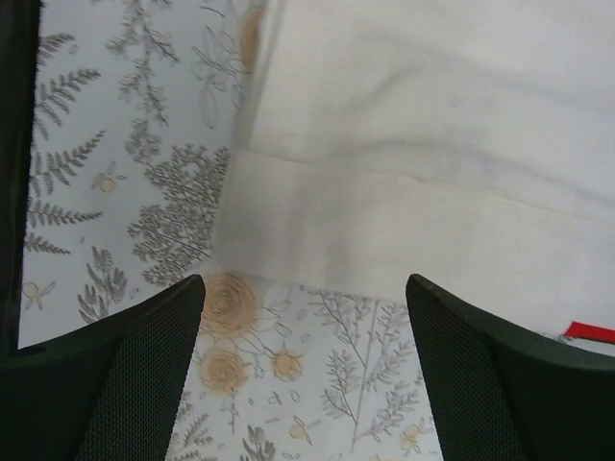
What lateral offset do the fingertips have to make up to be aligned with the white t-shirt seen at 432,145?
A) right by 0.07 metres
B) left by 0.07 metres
A
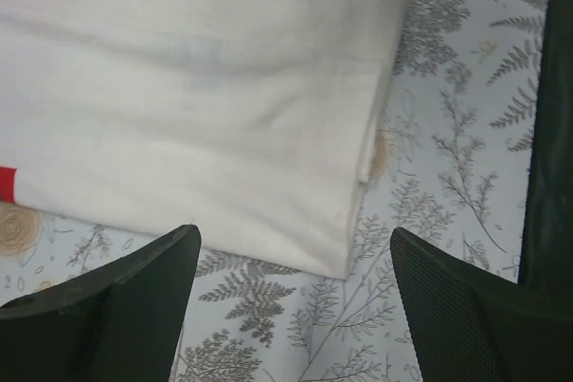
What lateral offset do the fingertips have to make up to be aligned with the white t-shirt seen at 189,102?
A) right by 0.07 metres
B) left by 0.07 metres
B
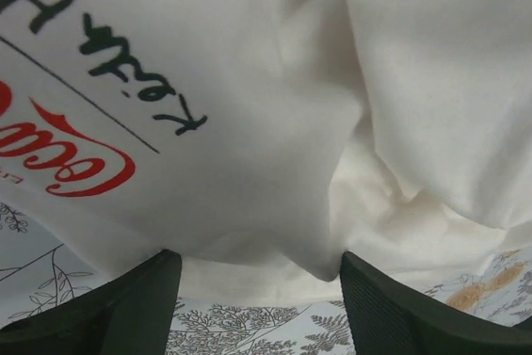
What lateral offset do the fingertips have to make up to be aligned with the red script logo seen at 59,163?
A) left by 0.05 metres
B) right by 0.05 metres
A
